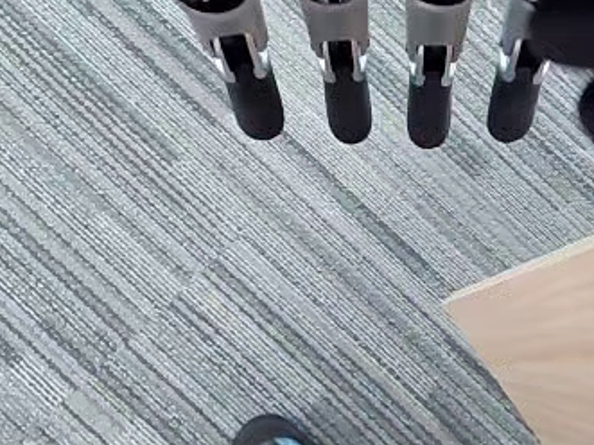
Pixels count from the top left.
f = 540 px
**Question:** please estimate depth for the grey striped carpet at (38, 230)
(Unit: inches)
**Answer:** 20.8

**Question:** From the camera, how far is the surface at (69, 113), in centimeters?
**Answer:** 55.1

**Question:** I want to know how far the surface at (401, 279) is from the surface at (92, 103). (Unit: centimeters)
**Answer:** 32.9

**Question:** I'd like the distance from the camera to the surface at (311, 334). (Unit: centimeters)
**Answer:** 50.2

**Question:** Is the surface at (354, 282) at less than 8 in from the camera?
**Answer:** Nope

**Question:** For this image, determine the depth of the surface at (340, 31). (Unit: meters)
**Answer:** 0.142

